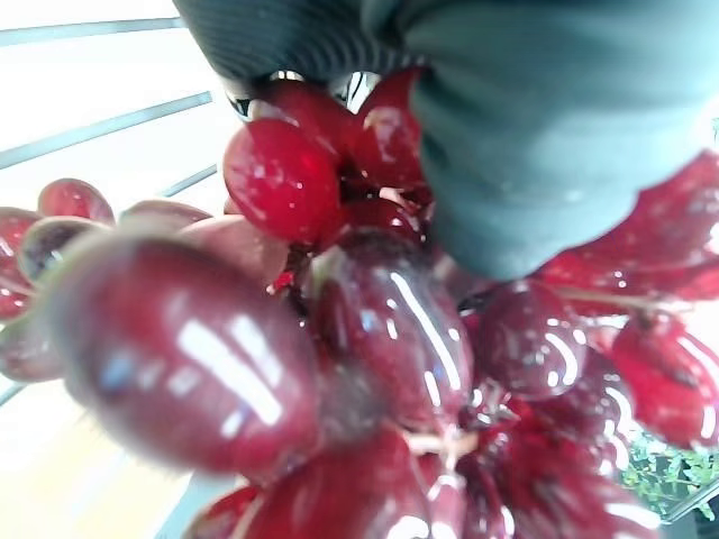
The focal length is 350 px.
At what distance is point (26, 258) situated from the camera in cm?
8.0

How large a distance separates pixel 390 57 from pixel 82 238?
78 millimetres

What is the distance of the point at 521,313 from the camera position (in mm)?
71

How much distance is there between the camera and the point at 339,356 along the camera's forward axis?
0.07 meters

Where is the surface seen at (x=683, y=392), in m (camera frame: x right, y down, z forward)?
(0.064, 0.021, 0.071)

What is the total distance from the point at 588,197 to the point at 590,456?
5.6 centimetres

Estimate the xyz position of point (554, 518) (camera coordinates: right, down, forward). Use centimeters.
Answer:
(3.7, 4.6, 7.0)

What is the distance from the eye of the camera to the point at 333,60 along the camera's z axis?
7.0 cm

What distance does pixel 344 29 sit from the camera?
6.2 centimetres

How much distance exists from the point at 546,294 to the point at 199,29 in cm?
8.5

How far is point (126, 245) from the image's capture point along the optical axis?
0.06m

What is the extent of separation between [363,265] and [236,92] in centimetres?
5.3

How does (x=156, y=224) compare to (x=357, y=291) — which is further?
(x=156, y=224)

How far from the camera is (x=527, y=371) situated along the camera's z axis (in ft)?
0.23

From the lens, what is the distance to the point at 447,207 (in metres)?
0.06

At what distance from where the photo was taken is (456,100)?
0.167 ft

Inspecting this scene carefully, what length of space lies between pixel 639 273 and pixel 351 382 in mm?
60

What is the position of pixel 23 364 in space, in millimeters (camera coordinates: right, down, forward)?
(-80, 18, 82)

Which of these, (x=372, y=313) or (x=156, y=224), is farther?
(x=156, y=224)

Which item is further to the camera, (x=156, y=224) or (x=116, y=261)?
(x=156, y=224)
